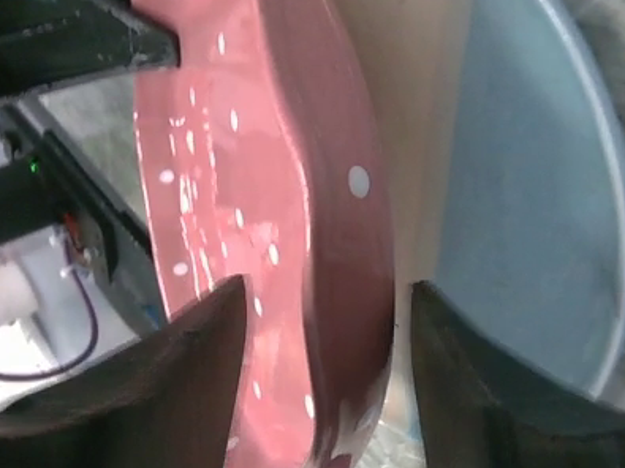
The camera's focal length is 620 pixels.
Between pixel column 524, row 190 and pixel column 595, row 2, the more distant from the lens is pixel column 524, row 190.
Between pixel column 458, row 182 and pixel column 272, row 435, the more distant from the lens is pixel column 272, row 435.
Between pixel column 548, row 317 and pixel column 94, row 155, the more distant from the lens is pixel column 94, row 155.
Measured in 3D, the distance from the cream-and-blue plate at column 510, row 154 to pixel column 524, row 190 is 1.1 cm.
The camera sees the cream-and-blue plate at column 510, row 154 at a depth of 16.8 cm.
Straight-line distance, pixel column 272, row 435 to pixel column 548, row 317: 10.2 cm.
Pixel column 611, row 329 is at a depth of 16.6 cm.
